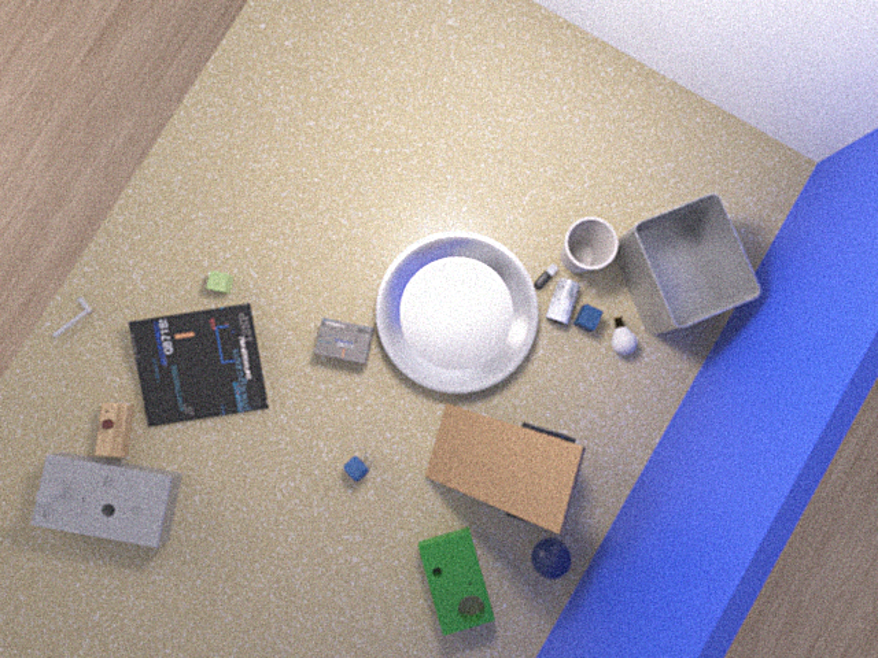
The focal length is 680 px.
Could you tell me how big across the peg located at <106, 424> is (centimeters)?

1.5 centimetres

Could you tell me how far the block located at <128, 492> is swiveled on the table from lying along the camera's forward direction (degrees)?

80°

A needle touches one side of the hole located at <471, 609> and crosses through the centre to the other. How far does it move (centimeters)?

3.8 centimetres

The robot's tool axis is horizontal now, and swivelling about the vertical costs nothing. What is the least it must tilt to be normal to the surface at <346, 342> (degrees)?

90°

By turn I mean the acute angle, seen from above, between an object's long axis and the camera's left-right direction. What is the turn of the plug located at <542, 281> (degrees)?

48°

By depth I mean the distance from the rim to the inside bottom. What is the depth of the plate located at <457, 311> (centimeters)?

2.7 centimetres

